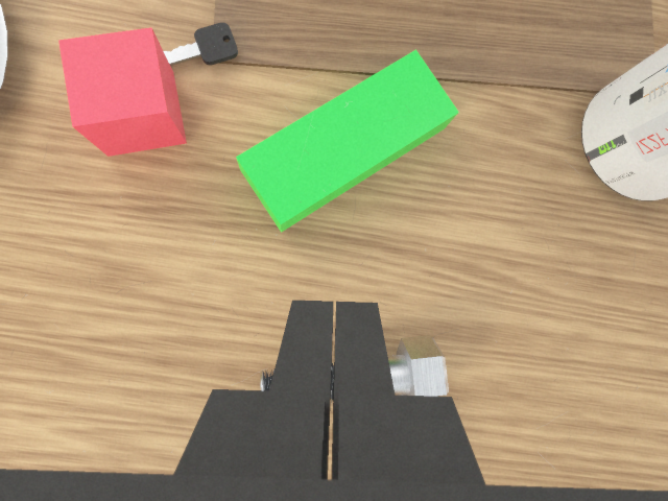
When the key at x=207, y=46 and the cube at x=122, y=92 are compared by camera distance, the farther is the key.
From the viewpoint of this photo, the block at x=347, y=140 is 23 cm away.
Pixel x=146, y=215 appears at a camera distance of 25 cm.
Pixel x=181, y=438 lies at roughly 23 cm from the camera.
